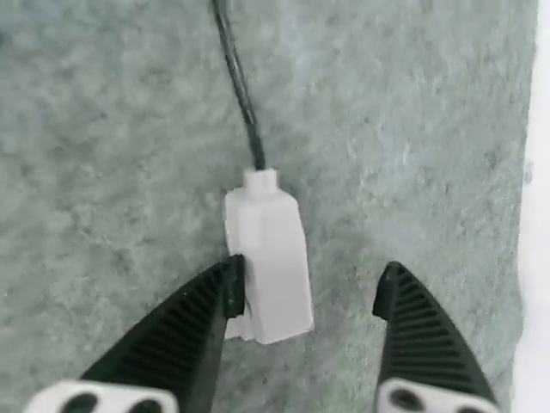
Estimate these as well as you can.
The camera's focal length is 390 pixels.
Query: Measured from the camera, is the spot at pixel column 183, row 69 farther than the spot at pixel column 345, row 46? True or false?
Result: false
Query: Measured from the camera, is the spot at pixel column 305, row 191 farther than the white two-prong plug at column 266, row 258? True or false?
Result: true
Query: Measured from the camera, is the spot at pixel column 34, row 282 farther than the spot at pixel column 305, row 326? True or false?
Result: false
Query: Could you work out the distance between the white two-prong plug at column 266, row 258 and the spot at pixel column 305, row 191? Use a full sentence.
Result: The white two-prong plug at column 266, row 258 and the spot at pixel column 305, row 191 sit about 4.5cm from each other.
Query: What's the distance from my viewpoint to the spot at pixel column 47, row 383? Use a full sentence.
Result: The distance between the lens and the spot at pixel column 47, row 383 is 12.2cm.
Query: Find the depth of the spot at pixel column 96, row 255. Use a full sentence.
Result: The spot at pixel column 96, row 255 has a depth from the camera of 12.2cm.
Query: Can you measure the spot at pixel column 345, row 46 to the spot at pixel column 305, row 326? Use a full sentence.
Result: The estimated distance from the spot at pixel column 305, row 326 to the spot at pixel column 345, row 46 is 10.8cm.
